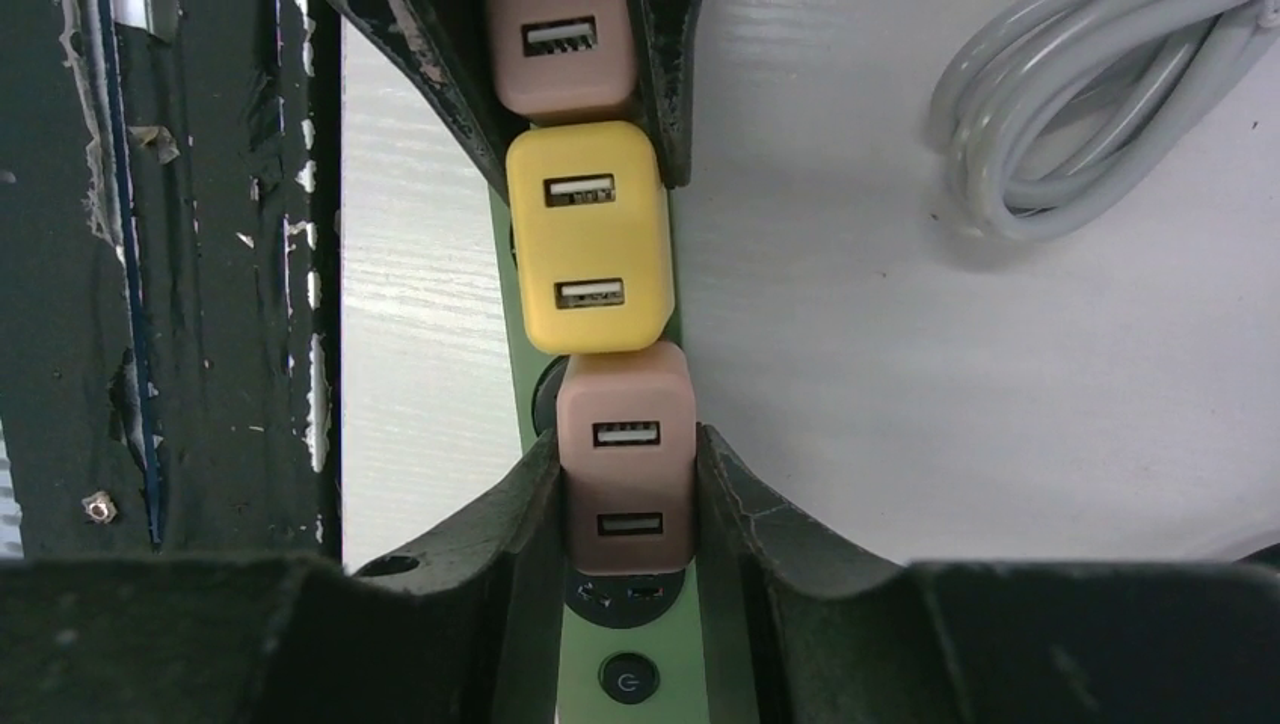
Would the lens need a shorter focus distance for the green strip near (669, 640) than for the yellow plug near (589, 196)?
no
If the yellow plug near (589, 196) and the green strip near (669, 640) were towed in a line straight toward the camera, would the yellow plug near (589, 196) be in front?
yes
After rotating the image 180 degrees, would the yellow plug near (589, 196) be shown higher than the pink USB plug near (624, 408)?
no
